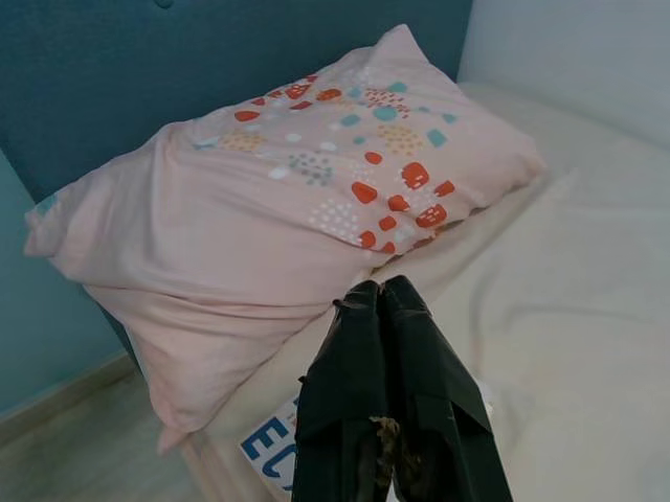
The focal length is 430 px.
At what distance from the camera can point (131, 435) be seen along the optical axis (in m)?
0.841

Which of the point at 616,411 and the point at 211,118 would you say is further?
the point at 211,118

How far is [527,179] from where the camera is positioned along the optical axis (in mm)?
626

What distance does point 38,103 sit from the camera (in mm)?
482

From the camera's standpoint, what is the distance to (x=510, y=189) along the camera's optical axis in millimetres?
639

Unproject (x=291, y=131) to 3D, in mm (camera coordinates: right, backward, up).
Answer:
(-53, -519, 140)

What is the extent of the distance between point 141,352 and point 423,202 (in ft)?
1.152

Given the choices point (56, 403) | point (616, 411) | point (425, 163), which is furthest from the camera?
point (56, 403)

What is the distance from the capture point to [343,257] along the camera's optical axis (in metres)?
0.461

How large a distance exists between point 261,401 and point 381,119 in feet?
1.192

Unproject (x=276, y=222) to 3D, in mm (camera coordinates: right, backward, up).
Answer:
(-60, -436, 24)

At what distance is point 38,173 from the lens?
51.9 cm

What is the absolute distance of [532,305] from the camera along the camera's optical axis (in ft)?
1.612

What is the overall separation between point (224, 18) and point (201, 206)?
0.969 feet

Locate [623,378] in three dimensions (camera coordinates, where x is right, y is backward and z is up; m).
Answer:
(0.286, -0.419, -0.131)

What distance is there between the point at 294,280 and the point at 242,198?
103mm

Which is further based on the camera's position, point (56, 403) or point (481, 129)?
point (56, 403)

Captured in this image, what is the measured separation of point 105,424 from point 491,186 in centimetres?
85.4

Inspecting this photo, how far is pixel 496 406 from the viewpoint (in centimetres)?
40.3

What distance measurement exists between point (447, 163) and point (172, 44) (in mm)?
381

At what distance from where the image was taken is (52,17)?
17.75 inches

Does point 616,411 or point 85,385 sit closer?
point 616,411

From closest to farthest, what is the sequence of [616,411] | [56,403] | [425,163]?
[616,411]
[425,163]
[56,403]
